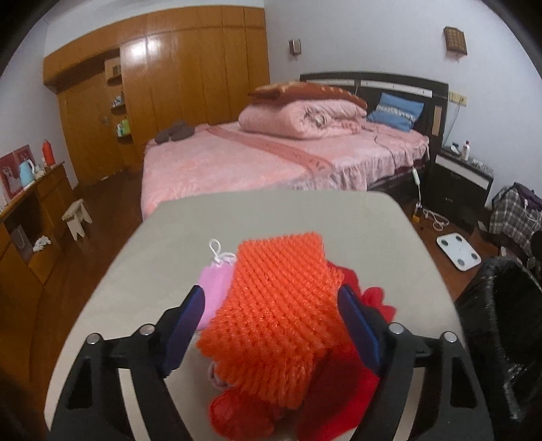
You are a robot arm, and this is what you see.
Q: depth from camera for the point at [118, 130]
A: 84.0 in
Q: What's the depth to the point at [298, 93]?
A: 35.7 in
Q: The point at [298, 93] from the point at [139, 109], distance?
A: 97.7 in
